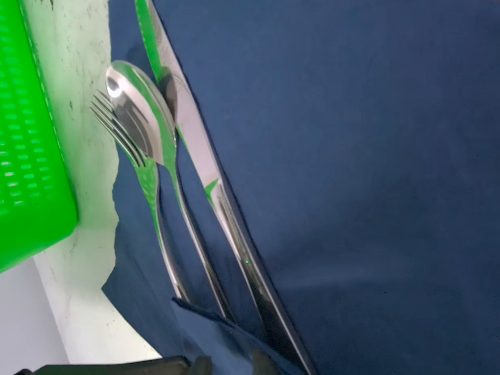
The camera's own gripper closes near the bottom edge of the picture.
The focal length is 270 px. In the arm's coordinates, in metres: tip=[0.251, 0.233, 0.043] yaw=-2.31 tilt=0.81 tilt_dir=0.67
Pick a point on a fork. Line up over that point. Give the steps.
Fork: at (144, 165)
Spot straight below the gripper: (266, 332)
Gap right in the picture ~ -0.084 m
Gap up in the picture ~ 0.053 m
Picture right, in the arm's axes = (cos(yaw), sin(yaw)) = (cos(-2.31), sin(-2.31)) = (-0.674, -0.739)
Picture up, in the arm's axes = (-sin(yaw), cos(yaw)) = (0.739, -0.674)
Move = gap right * picture right + gap up * picture up = -0.084 * (-0.674, -0.739) + 0.053 * (0.739, -0.674) = (0.096, 0.026) m
Goal = tip + move = (0.251, 0.233) + (0.096, 0.026) = (0.347, 0.259) m
Distance to move = sqrt(0.096**2 + 0.026**2) = 0.099 m
Lined up before moving (within 0.02 m)? 0.099 >= 0.02, so no
